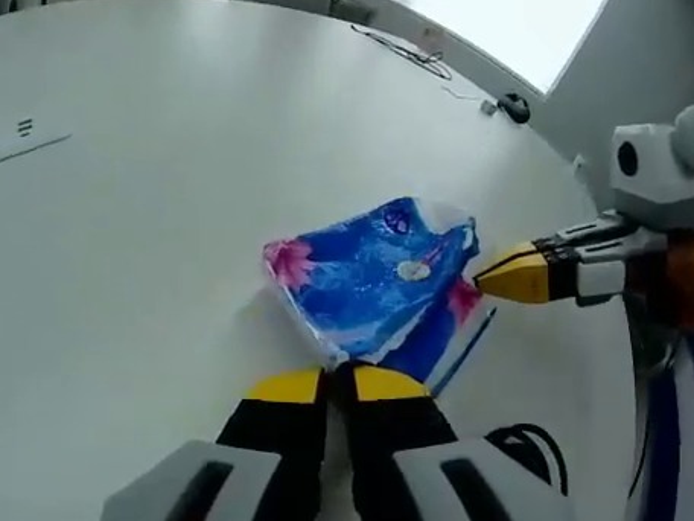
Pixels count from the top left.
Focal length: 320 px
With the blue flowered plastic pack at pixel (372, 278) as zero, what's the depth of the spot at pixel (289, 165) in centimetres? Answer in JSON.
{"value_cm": 9.0}
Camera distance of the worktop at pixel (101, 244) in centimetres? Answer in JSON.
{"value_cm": 13.1}
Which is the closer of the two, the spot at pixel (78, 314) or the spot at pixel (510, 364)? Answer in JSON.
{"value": "spot at pixel (78, 314)"}
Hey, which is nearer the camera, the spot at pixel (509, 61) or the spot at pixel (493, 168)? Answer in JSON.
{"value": "spot at pixel (493, 168)"}
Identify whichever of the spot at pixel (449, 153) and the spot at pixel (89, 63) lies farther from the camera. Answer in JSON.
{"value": "spot at pixel (449, 153)"}
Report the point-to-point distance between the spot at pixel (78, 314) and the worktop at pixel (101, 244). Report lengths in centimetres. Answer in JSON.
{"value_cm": 4.2}
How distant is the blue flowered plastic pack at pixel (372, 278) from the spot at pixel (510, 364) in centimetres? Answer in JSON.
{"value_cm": 14.0}
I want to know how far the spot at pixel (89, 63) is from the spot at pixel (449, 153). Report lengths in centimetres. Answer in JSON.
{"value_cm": 47.9}
